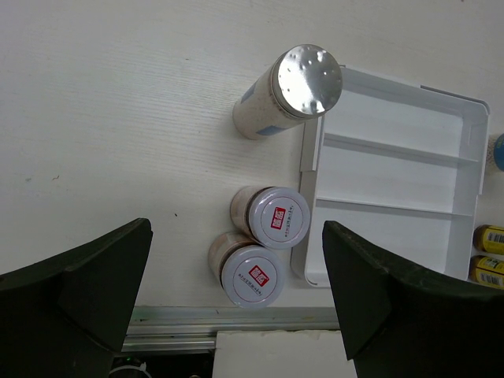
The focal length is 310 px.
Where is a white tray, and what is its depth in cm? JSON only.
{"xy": [392, 161], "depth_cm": 43.9}
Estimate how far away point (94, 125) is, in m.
0.337
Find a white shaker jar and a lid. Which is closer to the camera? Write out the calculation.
White shaker jar: at (302, 86), depth ≈ 24.2 cm
Lid: at (253, 277), depth ≈ 29.4 cm
Compare the depths: 24.2 < 29.4
Answer: white shaker jar
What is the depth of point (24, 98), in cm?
31.8
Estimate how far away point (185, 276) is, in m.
0.371
